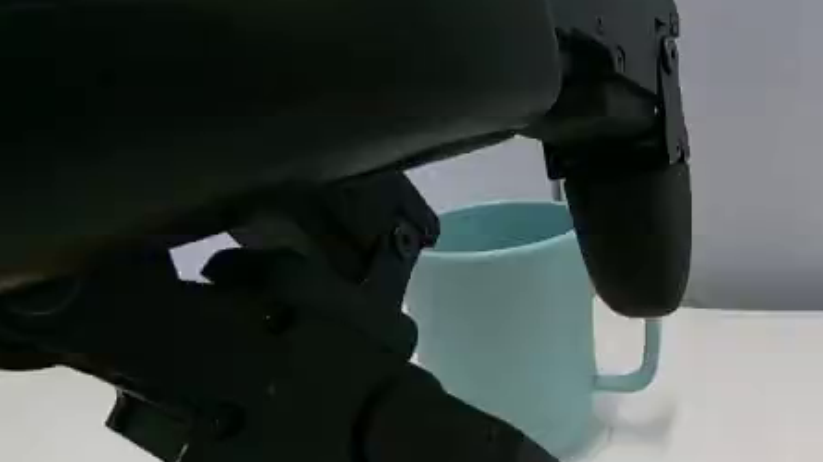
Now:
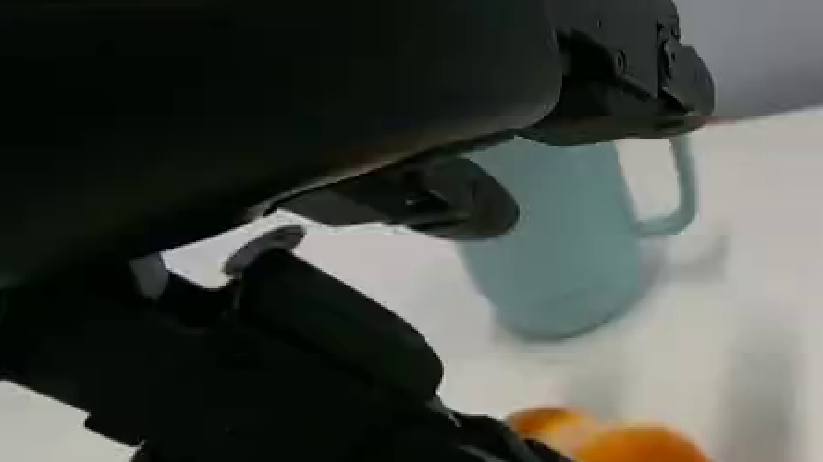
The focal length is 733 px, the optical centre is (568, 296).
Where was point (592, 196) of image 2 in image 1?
[563, 336]
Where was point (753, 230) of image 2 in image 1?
[702, 405]
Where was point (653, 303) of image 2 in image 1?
[597, 453]
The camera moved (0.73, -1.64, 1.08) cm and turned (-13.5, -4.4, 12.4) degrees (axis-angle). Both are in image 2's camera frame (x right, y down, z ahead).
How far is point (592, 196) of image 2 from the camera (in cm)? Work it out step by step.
Match in image 1: (563, 336)
Lens distortion: small
With the camera's turn undone = (563, 336) rotated by (13.5, 4.4, -12.4) degrees = (609, 157)
Disparity in y = 157 − 196 = -39 px
Pixels from centre = 157 − 296 = -139 px
Depth = (focal length × move down − pixels from centre × move ahead) / disparity = (733 × (-1.64) − (-139) × 1.08) / (-39) = (-1202.12 − (-150.12)) / (-39) = -1052 / (-39) = 27.0 cm
